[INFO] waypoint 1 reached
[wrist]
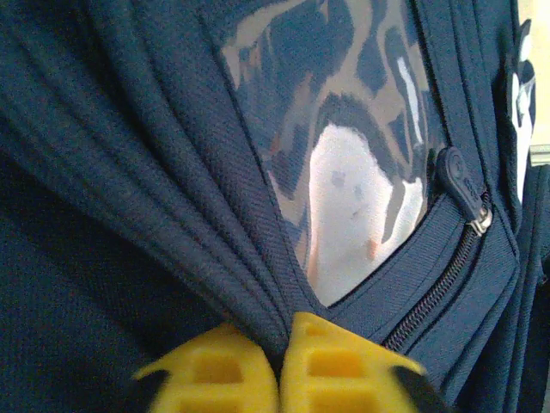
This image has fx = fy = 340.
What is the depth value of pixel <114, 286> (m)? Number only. 0.09
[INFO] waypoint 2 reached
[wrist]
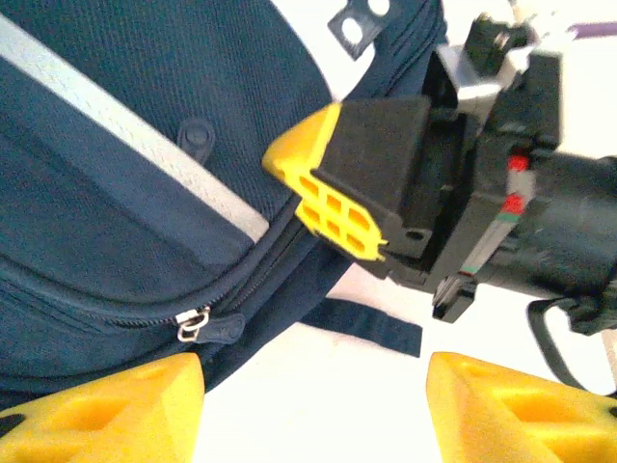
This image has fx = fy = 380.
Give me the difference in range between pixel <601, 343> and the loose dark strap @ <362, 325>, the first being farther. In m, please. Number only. 0.21
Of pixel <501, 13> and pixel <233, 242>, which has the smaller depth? pixel <233, 242>
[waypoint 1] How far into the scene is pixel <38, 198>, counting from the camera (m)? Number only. 0.07
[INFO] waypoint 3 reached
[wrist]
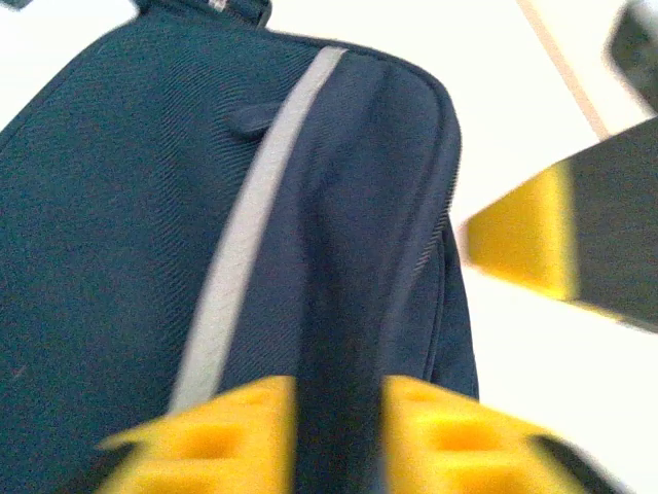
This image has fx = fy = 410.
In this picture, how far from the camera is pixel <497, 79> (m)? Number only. 0.44
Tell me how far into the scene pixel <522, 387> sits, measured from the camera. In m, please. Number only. 0.33
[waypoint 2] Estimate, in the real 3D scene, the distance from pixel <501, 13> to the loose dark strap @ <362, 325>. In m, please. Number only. 0.53
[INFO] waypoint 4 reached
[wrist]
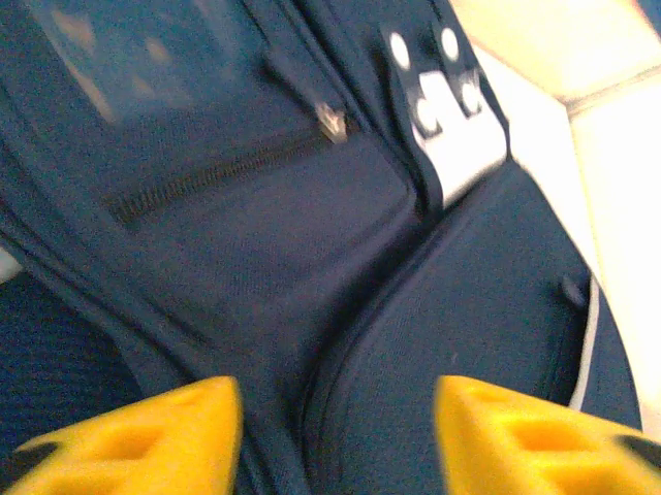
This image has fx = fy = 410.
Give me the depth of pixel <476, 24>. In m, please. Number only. 0.47
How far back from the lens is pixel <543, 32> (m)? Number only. 0.50
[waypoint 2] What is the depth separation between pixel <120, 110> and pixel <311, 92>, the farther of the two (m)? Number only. 0.05
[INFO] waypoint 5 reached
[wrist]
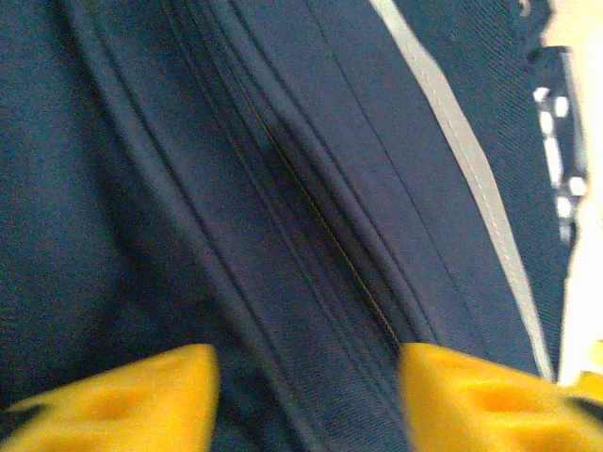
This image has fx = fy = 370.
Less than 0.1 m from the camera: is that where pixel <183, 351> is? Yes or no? Yes
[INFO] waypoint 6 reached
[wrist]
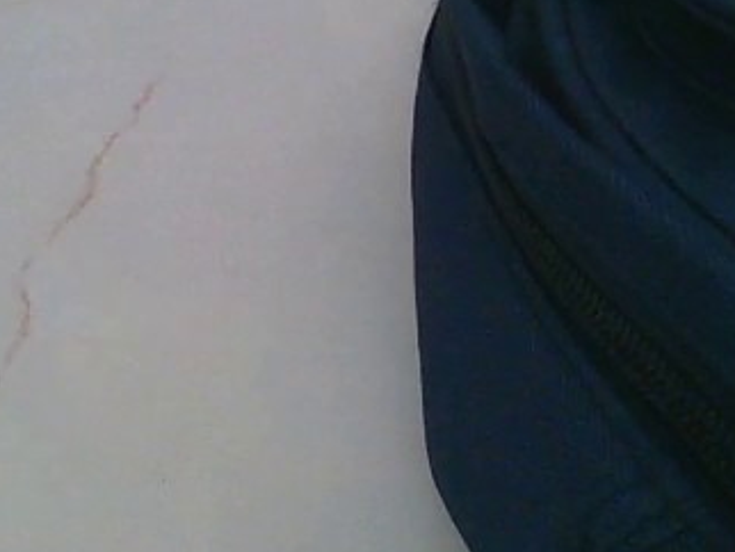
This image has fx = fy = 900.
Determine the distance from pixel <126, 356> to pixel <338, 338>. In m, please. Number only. 0.05
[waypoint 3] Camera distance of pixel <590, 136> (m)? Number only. 0.49
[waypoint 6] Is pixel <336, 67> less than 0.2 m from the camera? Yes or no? No
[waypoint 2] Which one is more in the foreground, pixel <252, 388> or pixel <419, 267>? pixel <419, 267>
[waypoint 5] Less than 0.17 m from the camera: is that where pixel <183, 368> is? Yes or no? Yes
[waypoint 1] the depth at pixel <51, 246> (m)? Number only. 0.08
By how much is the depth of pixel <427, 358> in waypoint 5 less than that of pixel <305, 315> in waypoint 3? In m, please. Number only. 0.04
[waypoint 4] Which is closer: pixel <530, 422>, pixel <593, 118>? pixel <530, 422>
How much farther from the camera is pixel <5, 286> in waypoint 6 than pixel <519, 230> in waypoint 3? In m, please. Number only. 0.11
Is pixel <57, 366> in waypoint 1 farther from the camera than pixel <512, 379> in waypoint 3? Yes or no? No
